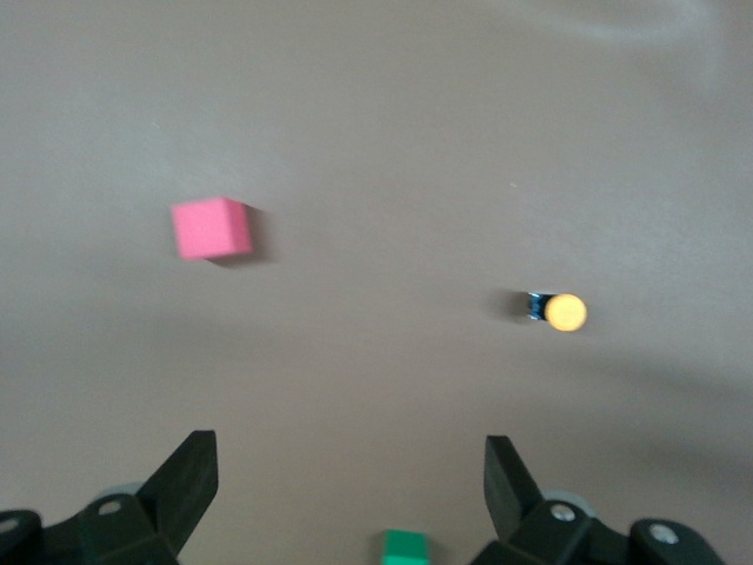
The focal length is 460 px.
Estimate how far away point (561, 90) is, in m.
0.517
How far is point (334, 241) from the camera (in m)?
0.545
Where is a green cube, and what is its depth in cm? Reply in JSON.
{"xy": [406, 547], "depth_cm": 54.1}
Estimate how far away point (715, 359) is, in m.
0.532
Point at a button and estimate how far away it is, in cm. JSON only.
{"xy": [559, 311], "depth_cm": 46.0}
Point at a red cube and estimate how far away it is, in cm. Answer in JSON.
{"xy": [213, 227], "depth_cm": 49.3}
